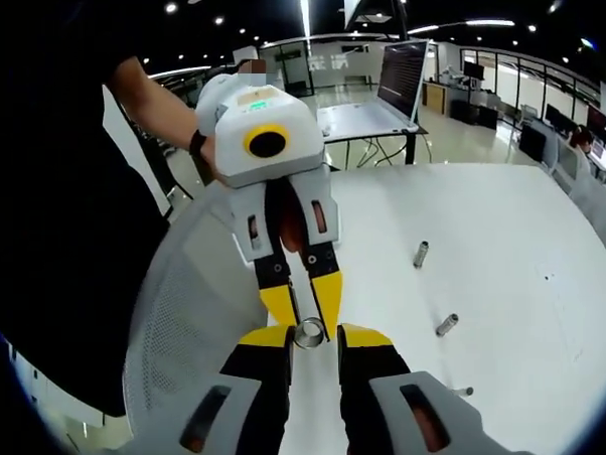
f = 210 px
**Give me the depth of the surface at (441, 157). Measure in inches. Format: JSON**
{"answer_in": 82.2}

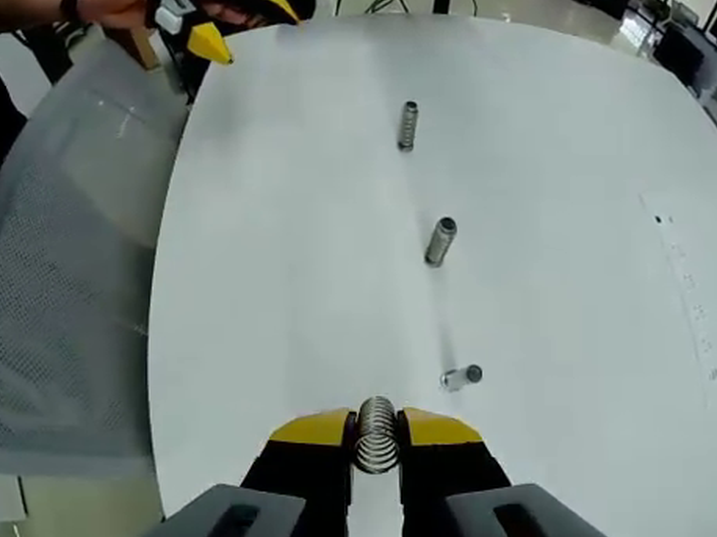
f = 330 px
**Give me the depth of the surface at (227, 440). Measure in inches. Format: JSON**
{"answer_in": 8.6}

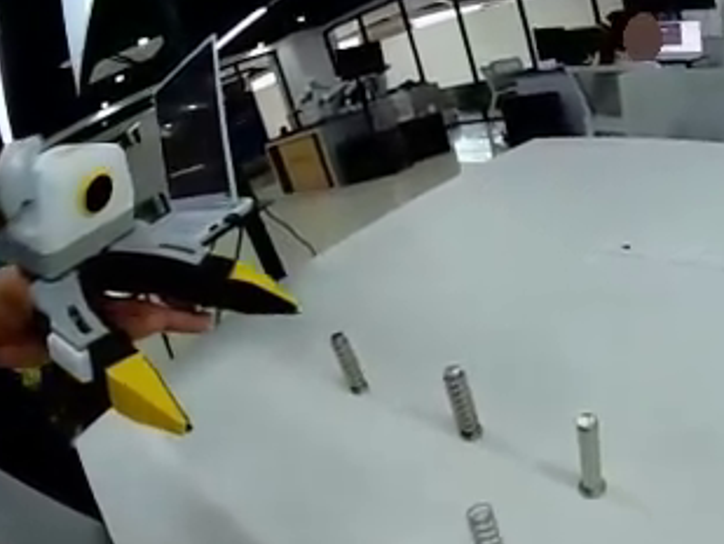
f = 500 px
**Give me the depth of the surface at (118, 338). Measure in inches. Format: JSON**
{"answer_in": 9.2}

